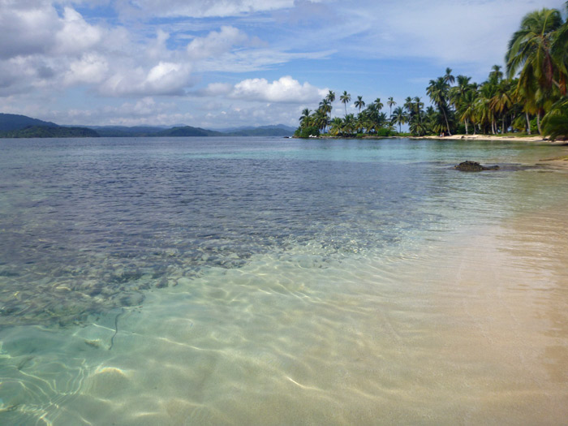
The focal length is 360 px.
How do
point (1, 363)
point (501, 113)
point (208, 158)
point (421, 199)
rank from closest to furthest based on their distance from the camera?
point (1, 363) < point (421, 199) < point (208, 158) < point (501, 113)

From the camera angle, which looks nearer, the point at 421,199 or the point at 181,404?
the point at 181,404

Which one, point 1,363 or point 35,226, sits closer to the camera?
point 1,363

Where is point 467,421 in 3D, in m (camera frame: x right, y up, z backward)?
(1.41, -1.60, -2.74)

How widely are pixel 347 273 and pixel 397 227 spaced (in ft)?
12.1

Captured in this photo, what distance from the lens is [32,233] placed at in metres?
8.80

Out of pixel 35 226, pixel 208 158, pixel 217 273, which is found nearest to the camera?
pixel 217 273

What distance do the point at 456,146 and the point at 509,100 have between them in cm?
2327

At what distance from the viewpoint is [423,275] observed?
5762 millimetres

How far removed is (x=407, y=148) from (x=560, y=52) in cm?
2429

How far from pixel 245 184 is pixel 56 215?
9.18 metres

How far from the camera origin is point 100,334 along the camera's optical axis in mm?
4203

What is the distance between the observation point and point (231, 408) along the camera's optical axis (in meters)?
2.98

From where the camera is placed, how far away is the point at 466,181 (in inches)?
723

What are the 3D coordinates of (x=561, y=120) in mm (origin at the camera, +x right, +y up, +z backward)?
(29730, 9895, -38156)

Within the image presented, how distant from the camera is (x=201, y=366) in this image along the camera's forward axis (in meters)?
3.57

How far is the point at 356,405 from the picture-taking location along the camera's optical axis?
2.95 meters

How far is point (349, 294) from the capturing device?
5152mm

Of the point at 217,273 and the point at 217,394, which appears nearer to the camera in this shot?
the point at 217,394

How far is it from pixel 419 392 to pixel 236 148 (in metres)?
78.8

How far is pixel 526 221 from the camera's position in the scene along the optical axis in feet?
31.1

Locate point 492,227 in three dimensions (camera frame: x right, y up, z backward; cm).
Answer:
(518, -36, -884)

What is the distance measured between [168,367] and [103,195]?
43.6 ft
